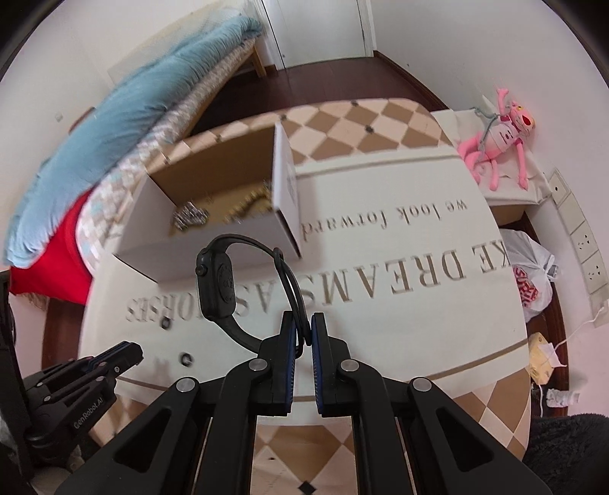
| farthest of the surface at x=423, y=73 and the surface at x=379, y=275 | The surface at x=423, y=73. |
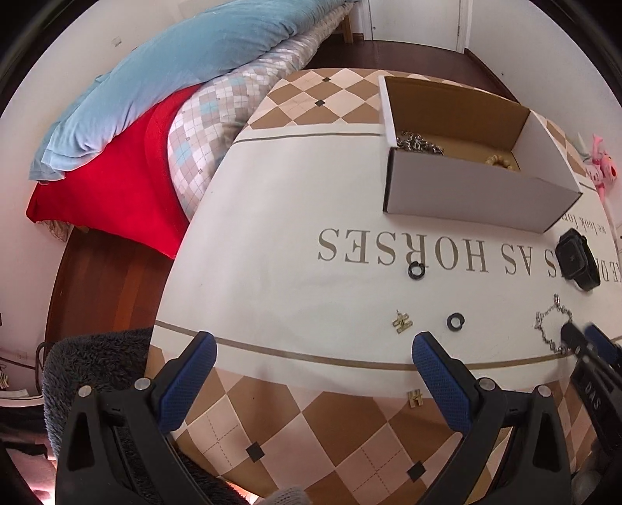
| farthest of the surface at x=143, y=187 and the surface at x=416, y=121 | The surface at x=143, y=187. |
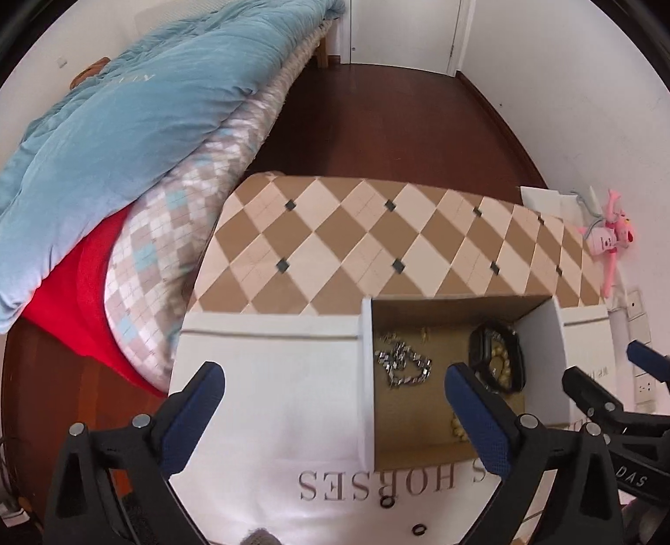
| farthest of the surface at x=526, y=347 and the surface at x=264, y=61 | The surface at x=264, y=61. |
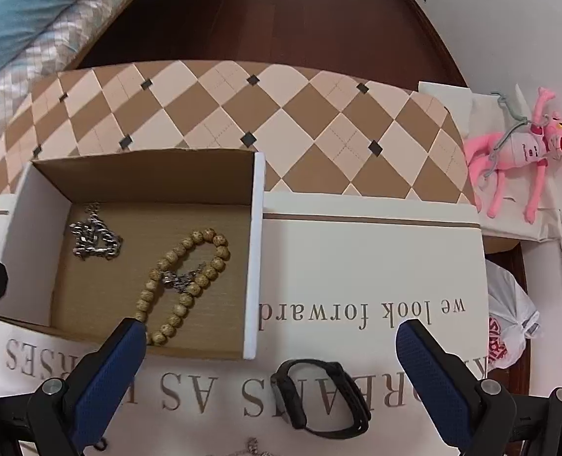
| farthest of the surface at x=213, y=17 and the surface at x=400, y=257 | The surface at x=213, y=17. |
